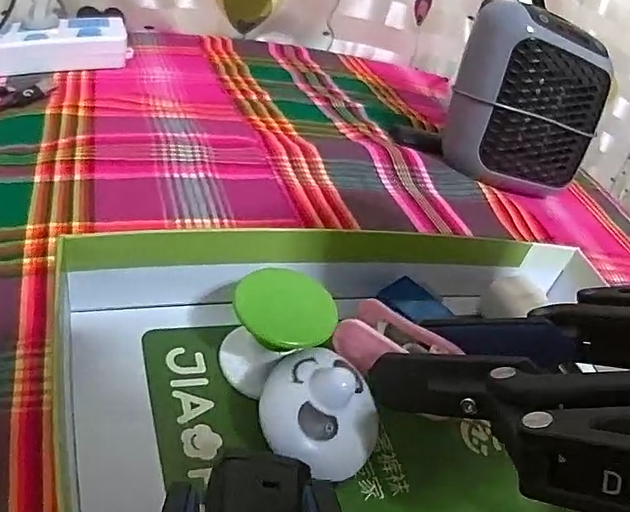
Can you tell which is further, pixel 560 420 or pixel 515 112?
pixel 515 112

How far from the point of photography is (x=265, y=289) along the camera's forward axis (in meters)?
0.162

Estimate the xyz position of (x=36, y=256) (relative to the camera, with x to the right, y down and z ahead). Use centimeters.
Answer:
(-11.0, -0.4, 18.9)

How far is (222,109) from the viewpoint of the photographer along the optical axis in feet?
1.108

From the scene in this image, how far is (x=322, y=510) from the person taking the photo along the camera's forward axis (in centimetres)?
9.8

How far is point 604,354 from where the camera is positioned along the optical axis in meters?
0.155

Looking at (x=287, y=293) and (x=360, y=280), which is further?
(x=360, y=280)

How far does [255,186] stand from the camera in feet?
0.881

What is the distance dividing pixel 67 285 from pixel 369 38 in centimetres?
47.4

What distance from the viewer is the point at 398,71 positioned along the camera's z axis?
53.9 cm

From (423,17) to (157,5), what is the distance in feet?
0.914

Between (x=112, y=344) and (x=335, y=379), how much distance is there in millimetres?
76

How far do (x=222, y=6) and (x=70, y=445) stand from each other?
455 millimetres

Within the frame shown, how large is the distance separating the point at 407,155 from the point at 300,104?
95 mm

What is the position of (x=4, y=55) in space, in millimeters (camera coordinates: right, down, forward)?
(-218, -160, 320)

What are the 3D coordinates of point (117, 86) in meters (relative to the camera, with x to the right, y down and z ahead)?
(-0.132, -0.124, 0.336)

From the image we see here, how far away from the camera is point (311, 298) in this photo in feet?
0.540

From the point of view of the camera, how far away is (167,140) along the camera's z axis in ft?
0.931

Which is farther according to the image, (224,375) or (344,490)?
(224,375)

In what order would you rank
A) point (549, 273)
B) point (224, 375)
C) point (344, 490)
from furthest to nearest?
1. point (549, 273)
2. point (224, 375)
3. point (344, 490)

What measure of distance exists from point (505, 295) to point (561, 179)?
0.604ft

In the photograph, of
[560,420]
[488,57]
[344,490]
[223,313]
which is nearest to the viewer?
[560,420]

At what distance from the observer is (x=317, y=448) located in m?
0.136
